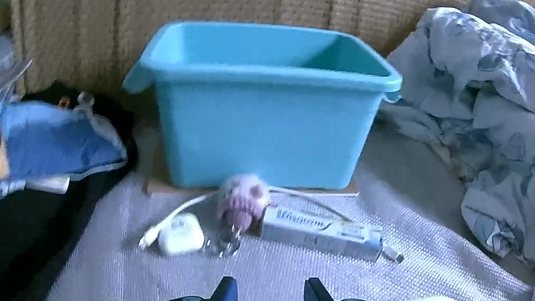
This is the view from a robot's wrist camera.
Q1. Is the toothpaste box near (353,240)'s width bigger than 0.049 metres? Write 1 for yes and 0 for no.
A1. 0

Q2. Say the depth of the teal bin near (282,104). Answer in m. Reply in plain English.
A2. From the lens, the teal bin near (282,104) is about 0.329 metres away.

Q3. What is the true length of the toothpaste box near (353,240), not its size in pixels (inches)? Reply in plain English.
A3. At full length, the toothpaste box near (353,240) measures close to 4.7 inches.

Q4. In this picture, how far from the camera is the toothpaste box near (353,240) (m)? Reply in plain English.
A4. The range from the camera to the toothpaste box near (353,240) is 0.332 metres.

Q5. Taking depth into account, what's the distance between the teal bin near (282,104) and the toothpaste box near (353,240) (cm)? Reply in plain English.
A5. The toothpaste box near (353,240) lies at a distance from the teal bin near (282,104) of about 14.7 centimetres.

